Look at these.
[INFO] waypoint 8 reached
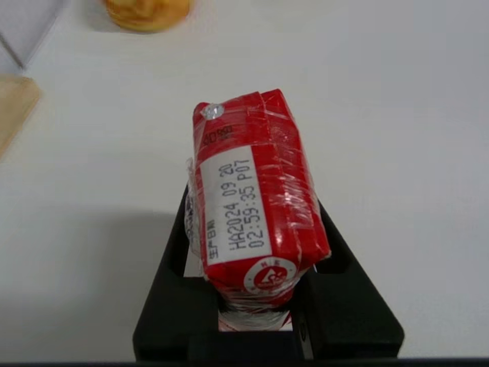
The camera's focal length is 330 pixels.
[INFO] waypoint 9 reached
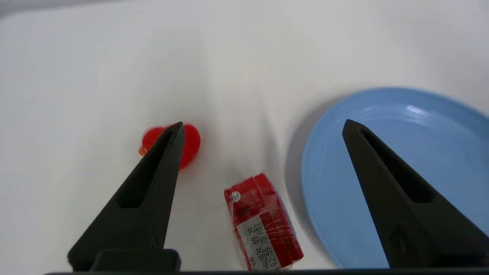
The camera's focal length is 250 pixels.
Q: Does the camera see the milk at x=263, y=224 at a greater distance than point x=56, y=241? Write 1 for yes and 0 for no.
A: 0
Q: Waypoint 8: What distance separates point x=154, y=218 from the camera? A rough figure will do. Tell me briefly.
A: From the lens, point x=154, y=218 is about 8 inches away.
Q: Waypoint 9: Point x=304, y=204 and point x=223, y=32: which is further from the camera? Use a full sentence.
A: In terms of distance to the camera, between point x=304, y=204 and point x=223, y=32 the larger belongs to point x=223, y=32.
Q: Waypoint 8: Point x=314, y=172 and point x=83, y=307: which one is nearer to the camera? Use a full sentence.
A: Point x=314, y=172 and point x=83, y=307 differ in depth, and the closer of them is point x=83, y=307.
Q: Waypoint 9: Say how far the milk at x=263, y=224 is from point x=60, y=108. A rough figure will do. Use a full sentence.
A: distance from the milk at x=263, y=224 to point x=60, y=108 is roughly 11 inches
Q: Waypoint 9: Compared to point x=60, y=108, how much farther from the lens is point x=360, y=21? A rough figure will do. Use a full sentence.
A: The camera's distance to point x=360, y=21 is greater than its distance to point x=60, y=108 by 3 inches.
